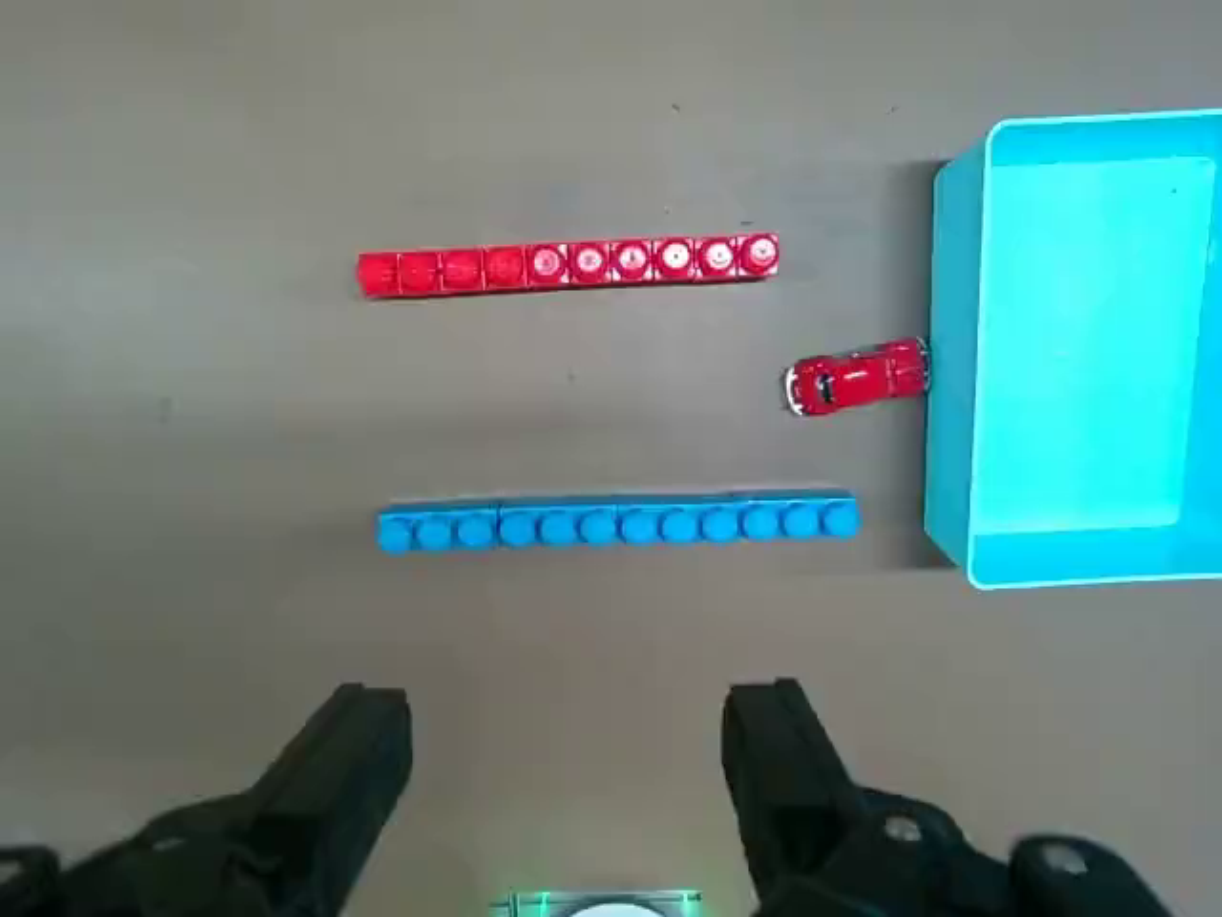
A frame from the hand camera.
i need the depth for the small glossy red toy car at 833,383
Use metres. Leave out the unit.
0.569
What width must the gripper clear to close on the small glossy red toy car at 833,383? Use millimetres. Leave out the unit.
42
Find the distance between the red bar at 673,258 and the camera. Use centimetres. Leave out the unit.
53.4
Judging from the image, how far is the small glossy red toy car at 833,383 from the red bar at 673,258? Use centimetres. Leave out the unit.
15.6
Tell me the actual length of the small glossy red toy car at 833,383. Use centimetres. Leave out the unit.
11.1
